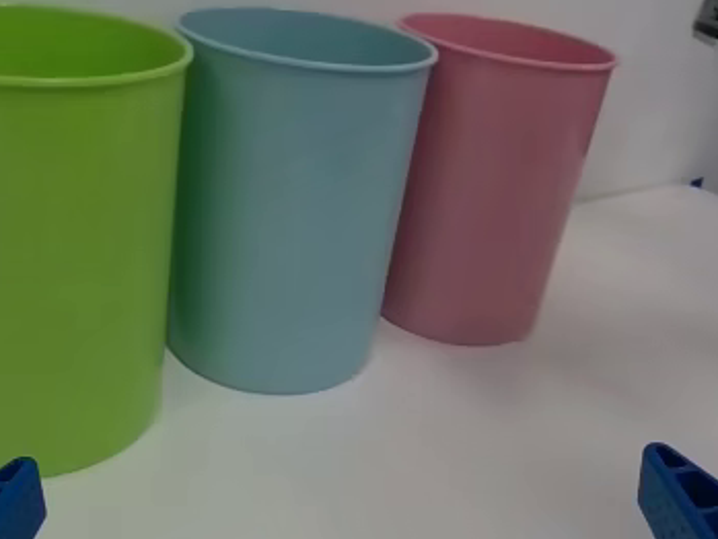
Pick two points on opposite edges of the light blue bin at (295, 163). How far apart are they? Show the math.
Physical size: about 26.7 cm
Edge pixels: (295, 390), (308, 12)
Size in the image = sqrt((308 - 295)^2 + (390 - 12)^2) = 378 px
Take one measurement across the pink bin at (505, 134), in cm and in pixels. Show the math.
Physical size: about 25.9 cm
Edge pixels: (489, 344), (510, 24)
Size in the image = sqrt((510 - 489)^2 + (344 - 24)^2) = 321 px
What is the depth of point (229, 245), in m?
0.491
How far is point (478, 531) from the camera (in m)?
0.440
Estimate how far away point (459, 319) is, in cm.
61.0
